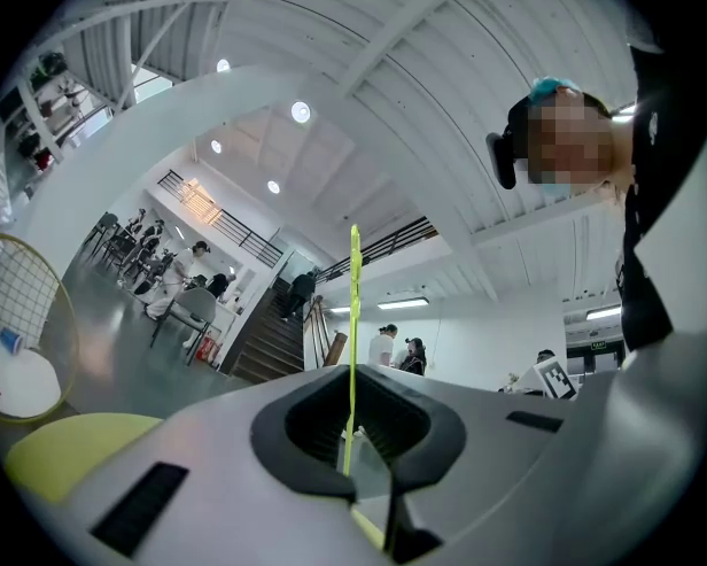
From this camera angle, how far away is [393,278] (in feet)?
9.51

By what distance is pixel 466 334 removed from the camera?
2434mm

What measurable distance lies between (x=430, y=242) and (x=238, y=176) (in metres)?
7.22

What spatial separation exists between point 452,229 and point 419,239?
1.31 metres

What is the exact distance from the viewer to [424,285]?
3030mm

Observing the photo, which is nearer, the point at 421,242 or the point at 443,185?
the point at 443,185

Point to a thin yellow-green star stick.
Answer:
(354, 332)

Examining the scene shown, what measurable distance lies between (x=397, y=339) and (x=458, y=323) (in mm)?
1292

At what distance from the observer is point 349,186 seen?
5465mm

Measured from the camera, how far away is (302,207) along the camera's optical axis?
21.908ft

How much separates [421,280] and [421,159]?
201.0 centimetres

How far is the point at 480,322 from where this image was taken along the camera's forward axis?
234.8 centimetres

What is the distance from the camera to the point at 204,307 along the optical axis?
1395 mm

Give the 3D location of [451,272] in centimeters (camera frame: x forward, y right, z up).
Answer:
(249.8, 153.3, 16.0)

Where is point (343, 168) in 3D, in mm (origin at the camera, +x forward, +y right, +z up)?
(4933, -302, 3685)

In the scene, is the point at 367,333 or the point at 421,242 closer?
the point at 421,242

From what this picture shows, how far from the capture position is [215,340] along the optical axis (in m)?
1.84
